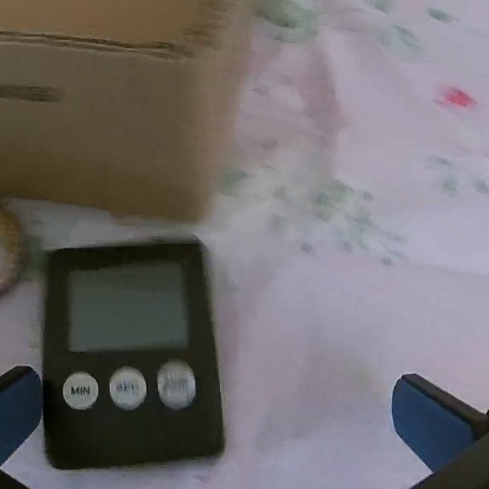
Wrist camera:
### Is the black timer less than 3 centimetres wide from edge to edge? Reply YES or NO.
NO

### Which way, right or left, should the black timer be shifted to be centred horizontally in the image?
Right

